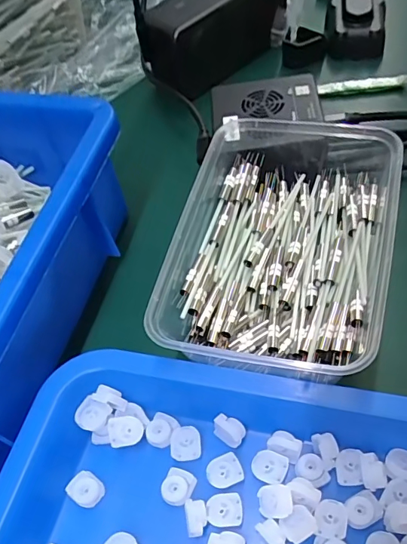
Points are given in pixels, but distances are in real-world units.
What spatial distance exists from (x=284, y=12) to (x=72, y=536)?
0.484m

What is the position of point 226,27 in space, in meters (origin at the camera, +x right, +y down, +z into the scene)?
(0.025, -0.197, 0.457)

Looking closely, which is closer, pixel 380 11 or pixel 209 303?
pixel 209 303

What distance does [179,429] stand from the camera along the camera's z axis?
0.772ft

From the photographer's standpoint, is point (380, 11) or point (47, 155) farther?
point (380, 11)

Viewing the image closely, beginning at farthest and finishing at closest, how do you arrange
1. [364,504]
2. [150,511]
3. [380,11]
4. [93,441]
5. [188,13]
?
1. [380,11]
2. [188,13]
3. [93,441]
4. [150,511]
5. [364,504]

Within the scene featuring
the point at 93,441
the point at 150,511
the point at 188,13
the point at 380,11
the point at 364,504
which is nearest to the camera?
the point at 364,504

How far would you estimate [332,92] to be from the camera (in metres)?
0.437

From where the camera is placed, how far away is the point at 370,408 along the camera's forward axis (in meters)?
0.203

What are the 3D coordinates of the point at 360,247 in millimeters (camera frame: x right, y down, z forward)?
(89, -10, 249)

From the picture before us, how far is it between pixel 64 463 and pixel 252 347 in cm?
12.6

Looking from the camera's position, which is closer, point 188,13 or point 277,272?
point 277,272

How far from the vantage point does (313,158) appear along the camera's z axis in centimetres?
34.1

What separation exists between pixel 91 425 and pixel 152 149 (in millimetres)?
296

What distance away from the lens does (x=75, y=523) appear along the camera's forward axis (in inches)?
8.50

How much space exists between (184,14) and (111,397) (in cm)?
33.0

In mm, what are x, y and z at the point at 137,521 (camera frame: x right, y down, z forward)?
(-37, 136, 212)

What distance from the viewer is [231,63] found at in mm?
469

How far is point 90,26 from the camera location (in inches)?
21.50

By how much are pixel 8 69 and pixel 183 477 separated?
376 mm

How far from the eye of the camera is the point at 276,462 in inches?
8.37

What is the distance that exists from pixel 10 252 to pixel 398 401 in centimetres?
23.2

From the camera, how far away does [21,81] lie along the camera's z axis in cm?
45.0
